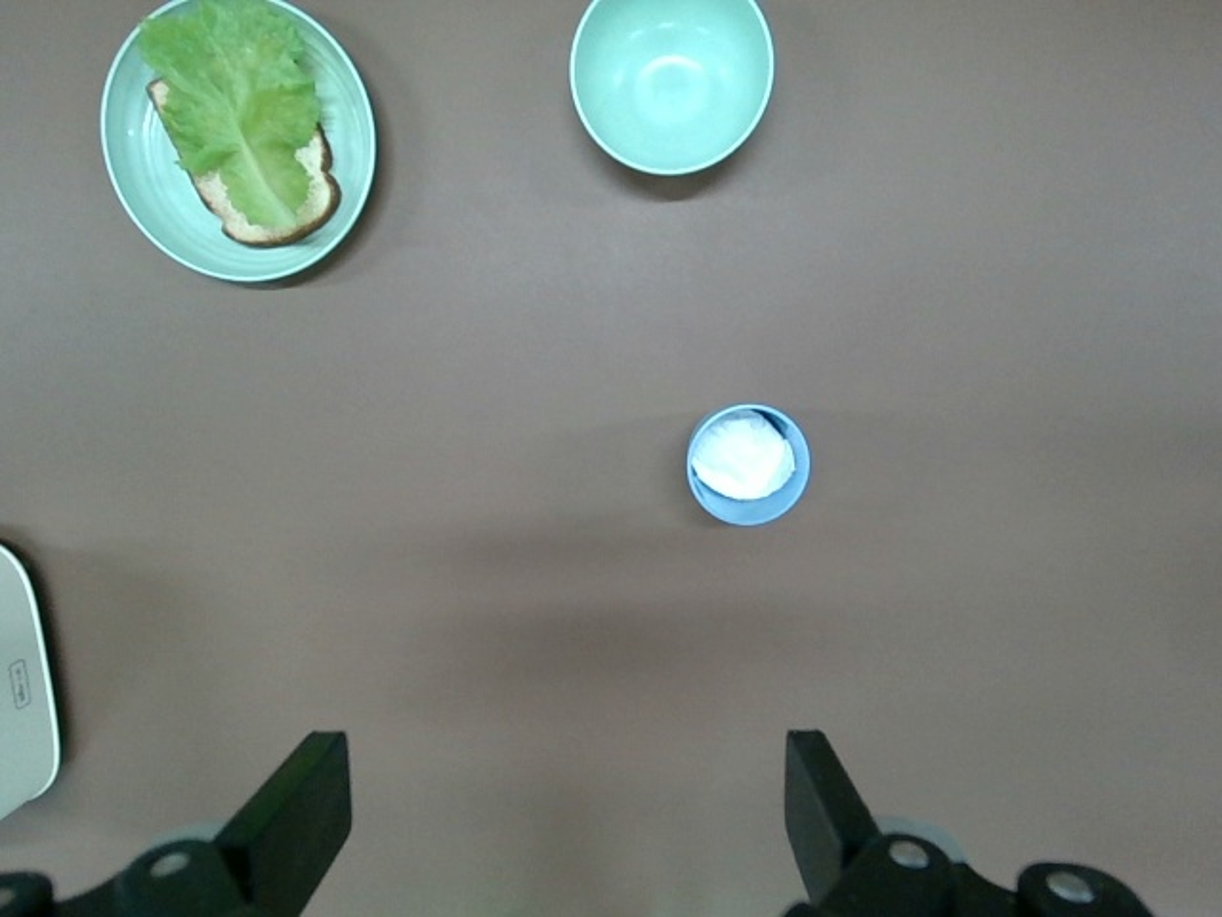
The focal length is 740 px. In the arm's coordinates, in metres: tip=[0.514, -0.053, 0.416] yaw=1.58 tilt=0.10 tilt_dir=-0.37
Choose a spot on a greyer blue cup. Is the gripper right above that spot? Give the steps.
Greyer blue cup: at (770, 507)
Going straight down, the gripper lands at: (624, 446)
Error right in the picture ≈ 0.110 m
Error up in the picture ≈ -0.041 m
Picture right, in the arm's axes = (cos(yaw), sin(yaw)) = (cos(1.58), sin(1.58)) = (-0.009, 1.000)
Picture up, in the arm's axes = (-sin(yaw), cos(yaw)) = (-1.000, -0.009)
Move = error right × picture right + error up × picture up = 0.110 × (-0.009, 1.000) + (-0.041) × (-1.000, -0.009) = (0.040, 0.110) m
New position = tip + move = (0.514, -0.053) + (0.040, 0.110) = (0.554, 0.057) m
Distance to move = √(0.040² + 0.110²) = 0.117 m
Lined up (within 0.02 m)? 0.117 ≥ 0.02, so no
